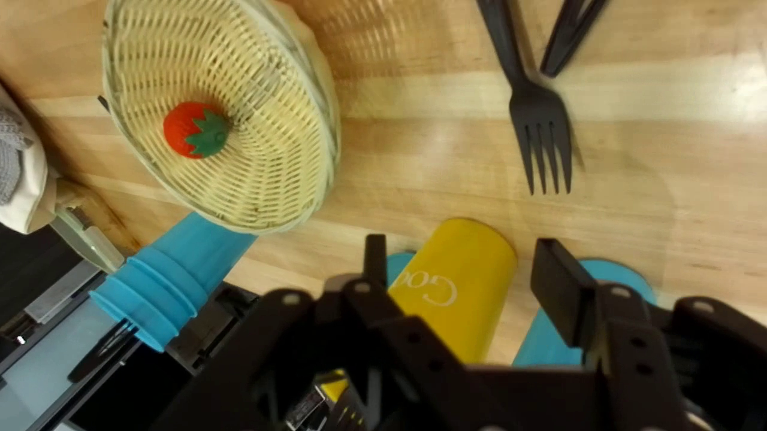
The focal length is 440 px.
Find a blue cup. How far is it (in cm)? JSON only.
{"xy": [156, 292], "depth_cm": 34.6}
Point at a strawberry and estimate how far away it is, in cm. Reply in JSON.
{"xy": [195, 127], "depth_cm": 31.6}
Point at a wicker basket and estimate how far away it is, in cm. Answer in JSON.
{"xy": [222, 52], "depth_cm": 29.4}
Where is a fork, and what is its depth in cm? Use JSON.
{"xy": [536, 106], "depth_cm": 20.3}
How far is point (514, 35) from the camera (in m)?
0.185
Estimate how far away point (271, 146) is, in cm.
34.7
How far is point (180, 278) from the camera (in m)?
0.356
